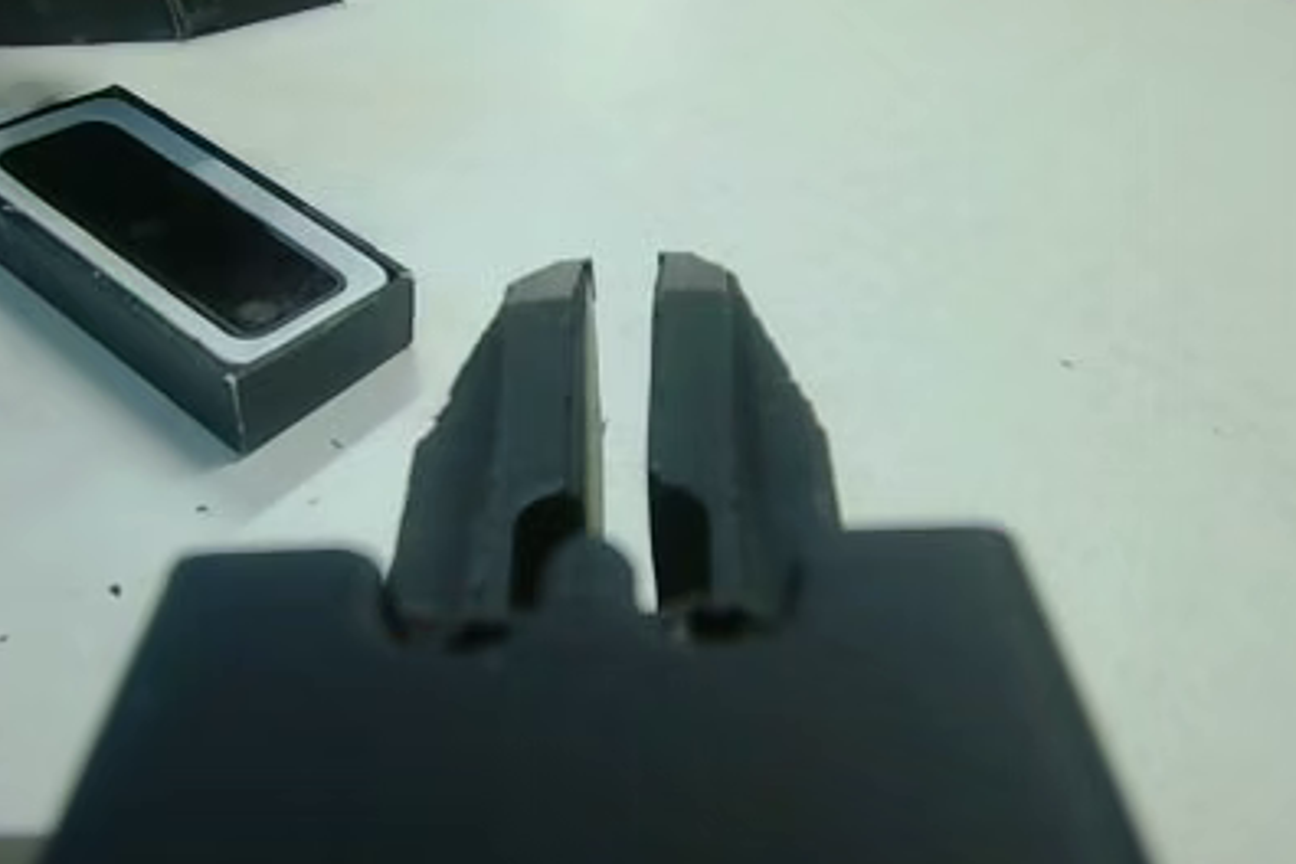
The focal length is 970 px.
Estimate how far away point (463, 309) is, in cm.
24.2
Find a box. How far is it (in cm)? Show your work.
Pixel: (217, 283)
Opposite edges: (100, 339), (239, 161)
Apparent size = sqrt((239 - 100)^2 + (339 - 161)^2) = 226 px
Real size ≈ 5.2 cm
Depth = focal length * real size / apparent size = 970 * 5.2 / 226 = 22.3 cm
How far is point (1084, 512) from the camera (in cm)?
22.3
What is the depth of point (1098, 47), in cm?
43.0
